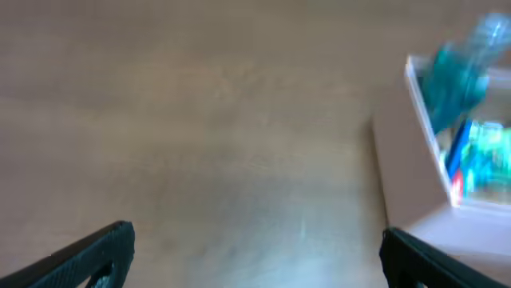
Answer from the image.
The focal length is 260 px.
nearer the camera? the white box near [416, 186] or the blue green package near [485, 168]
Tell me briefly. The nearer one is the white box.
